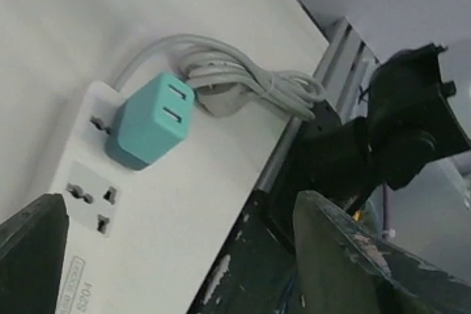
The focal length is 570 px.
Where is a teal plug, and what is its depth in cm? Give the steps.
Pixel: (156, 111)
Edges: (115, 159), (188, 86)
Size in pixels = sqrt((188 - 115)^2 + (159 - 86)^2) = 103 px
Real size: about 5.9 cm
Depth = focal length * real size / size in pixels = 570 * 5.9 / 103 = 32.7 cm
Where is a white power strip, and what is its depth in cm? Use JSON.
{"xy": [79, 173], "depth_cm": 31.0}
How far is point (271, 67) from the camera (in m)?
0.565
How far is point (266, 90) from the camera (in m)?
0.485
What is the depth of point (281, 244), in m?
0.451
